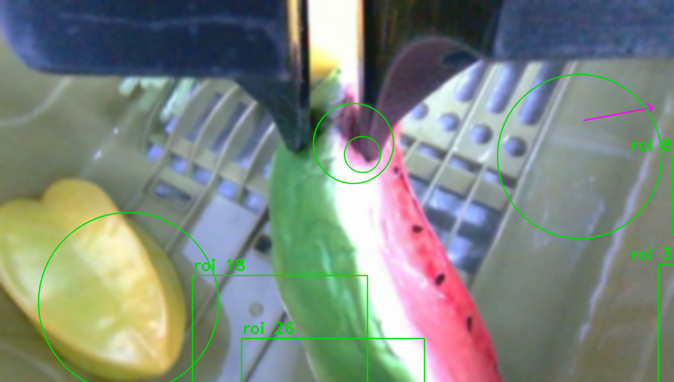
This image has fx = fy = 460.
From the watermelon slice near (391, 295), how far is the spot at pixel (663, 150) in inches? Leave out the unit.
5.7
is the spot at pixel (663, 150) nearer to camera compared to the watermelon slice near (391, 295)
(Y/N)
N
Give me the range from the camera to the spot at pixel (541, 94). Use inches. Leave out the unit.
8.7
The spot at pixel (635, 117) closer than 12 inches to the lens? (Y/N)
Y
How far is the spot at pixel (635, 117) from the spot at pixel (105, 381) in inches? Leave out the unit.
9.6
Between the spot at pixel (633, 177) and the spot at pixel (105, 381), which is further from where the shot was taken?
spot at pixel (633, 177)
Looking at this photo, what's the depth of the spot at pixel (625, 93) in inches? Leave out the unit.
8.4
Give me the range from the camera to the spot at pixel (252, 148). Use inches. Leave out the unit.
8.9
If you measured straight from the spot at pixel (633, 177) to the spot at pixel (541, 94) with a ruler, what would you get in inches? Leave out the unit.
2.1
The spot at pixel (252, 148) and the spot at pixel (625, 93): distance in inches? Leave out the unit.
6.8
